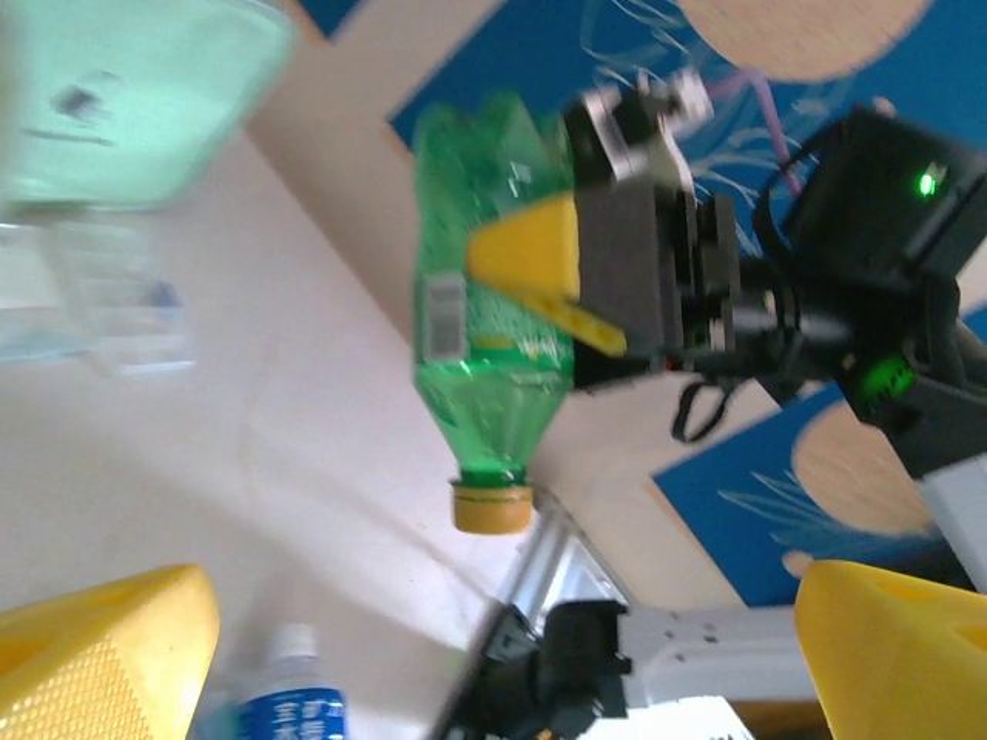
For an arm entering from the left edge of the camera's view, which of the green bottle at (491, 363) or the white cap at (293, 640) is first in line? the white cap
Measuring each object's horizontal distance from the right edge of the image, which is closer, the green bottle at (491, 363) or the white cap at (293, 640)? the green bottle
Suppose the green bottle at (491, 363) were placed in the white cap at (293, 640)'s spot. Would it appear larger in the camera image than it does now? no
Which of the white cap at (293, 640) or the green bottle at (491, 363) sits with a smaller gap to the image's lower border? the white cap
